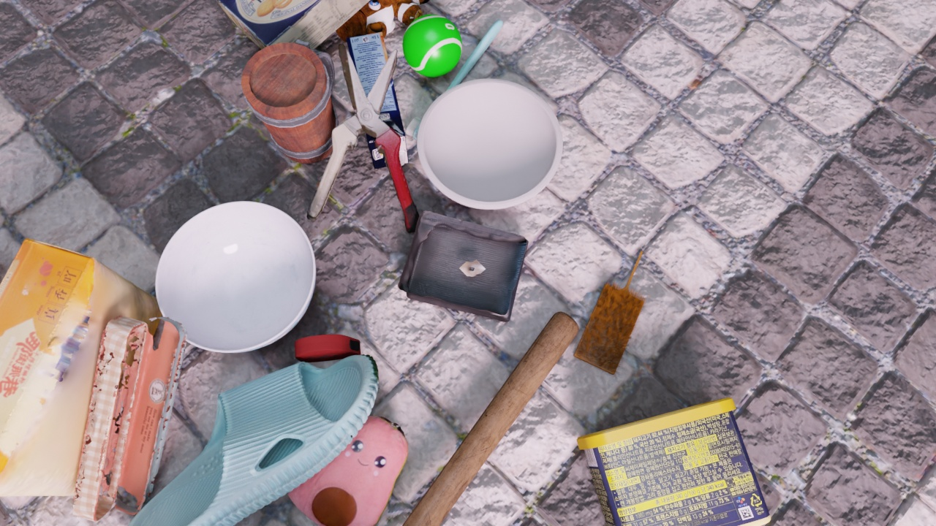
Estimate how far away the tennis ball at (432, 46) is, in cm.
73.3
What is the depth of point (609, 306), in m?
0.657
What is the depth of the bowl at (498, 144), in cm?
70.5
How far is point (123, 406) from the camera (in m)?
0.549
